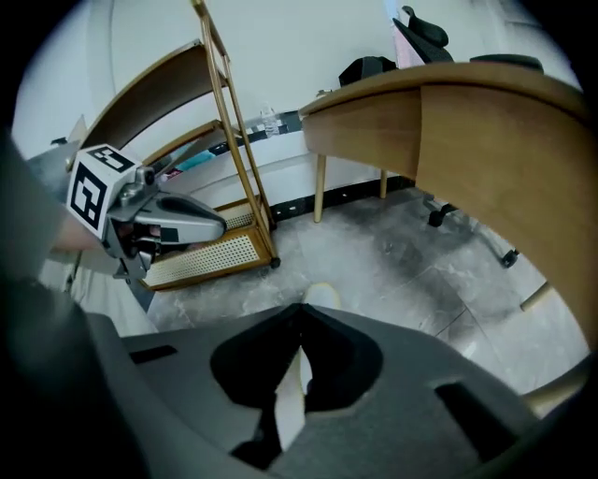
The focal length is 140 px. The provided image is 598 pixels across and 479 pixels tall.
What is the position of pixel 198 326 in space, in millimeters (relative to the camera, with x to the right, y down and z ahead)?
(-349, 309, 371)

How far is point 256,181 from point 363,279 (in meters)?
0.565

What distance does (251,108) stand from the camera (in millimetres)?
541

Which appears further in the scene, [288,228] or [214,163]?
[288,228]

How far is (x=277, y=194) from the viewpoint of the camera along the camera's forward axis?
26.10 inches

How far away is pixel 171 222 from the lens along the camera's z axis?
0.389ft

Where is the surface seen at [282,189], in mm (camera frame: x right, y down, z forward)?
(-85, -224, 655)

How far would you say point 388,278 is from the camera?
39.0 centimetres

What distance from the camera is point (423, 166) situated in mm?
124

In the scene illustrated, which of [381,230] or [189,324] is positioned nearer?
[189,324]

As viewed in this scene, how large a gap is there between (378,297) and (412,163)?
0.352 m

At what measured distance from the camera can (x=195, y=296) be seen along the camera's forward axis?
1.544 ft

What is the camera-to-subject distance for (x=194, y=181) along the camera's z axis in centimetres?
52.6

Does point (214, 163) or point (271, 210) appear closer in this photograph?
point (214, 163)

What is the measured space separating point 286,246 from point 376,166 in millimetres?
458

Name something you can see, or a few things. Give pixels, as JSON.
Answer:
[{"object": "slipper", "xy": [321, 296]}]

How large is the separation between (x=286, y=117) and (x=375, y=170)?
564 mm

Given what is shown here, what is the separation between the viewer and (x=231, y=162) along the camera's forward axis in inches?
20.22
